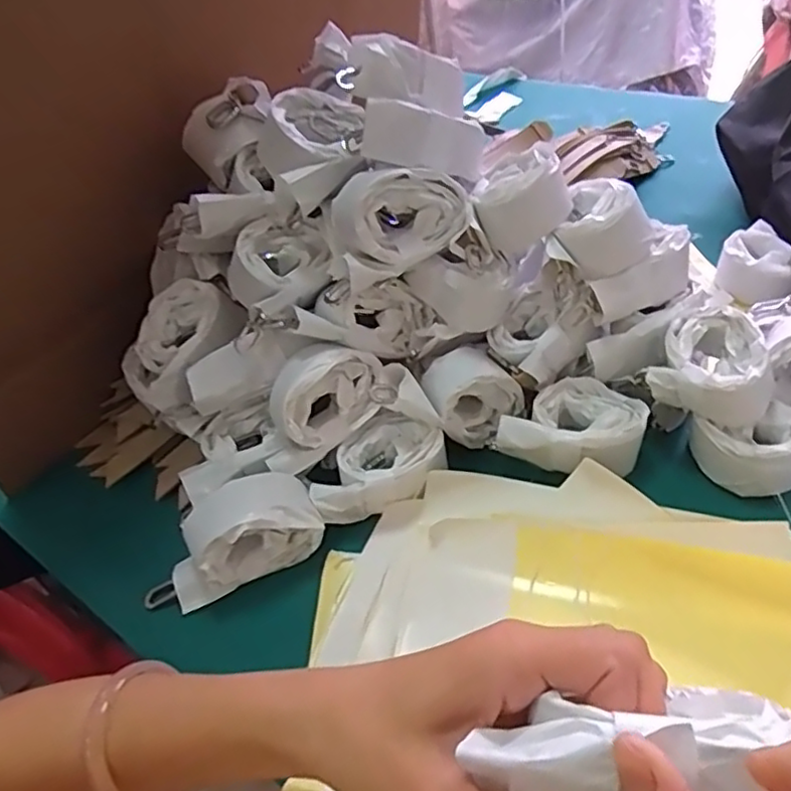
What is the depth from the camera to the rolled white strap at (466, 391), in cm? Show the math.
Edges: (432, 361), (497, 429)
Actual size across the line of sight ≈ 8.1 cm
Size in the image = sqrt((497 - 432)^2 + (429 - 361)^2) = 94 px
Focal length ≈ 640 px
Distance = focal length * actual size / size in the image = 640 * 8.1 / 94 = 55.1 cm
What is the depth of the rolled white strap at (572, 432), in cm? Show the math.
Edges: (498, 426), (647, 426)
Actual size across the line of sight ≈ 12.4 cm
Size in the image = 647 - 498 = 149 px
Distance = focal length * actual size / size in the image = 640 * 12.4 / 149 = 53.3 cm
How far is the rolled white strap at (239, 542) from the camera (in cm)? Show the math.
Edges: (172, 582), (319, 514)
Actual size across the line of sight ≈ 12.1 cm
Size in the image = sqrt((319 - 172)^2 + (582 - 514)^2) = 162 px
Distance = focal length * actual size / size in the image = 640 * 12.1 / 162 = 47.8 cm
